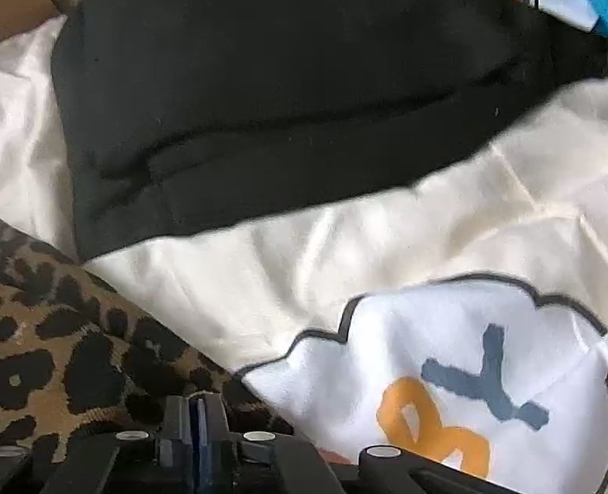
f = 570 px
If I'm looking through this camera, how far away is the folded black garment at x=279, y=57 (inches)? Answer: Somewhere near 10.0in.
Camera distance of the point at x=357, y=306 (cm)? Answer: 20.7cm from the camera.
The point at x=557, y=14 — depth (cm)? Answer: Close to 24.4cm.
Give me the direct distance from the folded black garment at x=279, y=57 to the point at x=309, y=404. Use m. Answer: They're about 0.152m apart.
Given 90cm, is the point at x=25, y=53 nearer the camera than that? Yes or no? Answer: yes
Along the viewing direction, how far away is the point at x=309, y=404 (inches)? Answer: That's 7.5in.
